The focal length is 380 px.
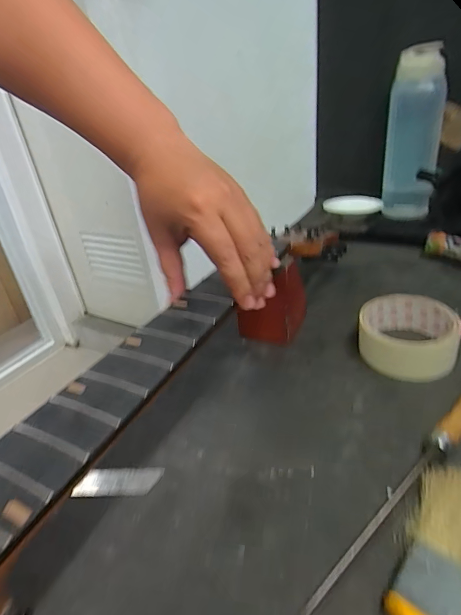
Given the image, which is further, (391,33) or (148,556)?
(391,33)

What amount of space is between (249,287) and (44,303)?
1.612 m

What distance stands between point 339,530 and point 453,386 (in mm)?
171

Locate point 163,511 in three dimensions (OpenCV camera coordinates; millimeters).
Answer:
(-48, 144, 271)

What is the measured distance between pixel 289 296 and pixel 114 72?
0.247 meters

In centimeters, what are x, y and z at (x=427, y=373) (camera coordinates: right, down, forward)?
(17.7, 5.9, 34.2)

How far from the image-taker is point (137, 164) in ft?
0.963

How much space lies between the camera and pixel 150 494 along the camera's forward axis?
11.11 inches

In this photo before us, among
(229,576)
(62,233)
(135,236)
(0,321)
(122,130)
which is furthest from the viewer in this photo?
(0,321)

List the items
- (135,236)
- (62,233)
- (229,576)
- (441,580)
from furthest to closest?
(62,233) → (135,236) → (229,576) → (441,580)

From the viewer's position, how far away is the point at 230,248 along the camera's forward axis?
0.882 ft

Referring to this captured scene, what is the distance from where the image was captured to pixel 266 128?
0.833 meters

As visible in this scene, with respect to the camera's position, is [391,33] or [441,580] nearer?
[441,580]

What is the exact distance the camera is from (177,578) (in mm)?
235

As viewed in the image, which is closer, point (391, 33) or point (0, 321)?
point (391, 33)

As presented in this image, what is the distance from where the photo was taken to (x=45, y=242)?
1.552 m

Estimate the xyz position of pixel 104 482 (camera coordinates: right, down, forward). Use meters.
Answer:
(-0.097, 0.134, 0.295)

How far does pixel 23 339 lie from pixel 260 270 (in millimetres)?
2129

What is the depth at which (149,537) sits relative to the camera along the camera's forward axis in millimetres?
257

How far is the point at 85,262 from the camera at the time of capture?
155.3 cm

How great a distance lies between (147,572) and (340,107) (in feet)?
2.272

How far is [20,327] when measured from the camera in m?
2.052

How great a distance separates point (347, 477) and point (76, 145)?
4.493ft
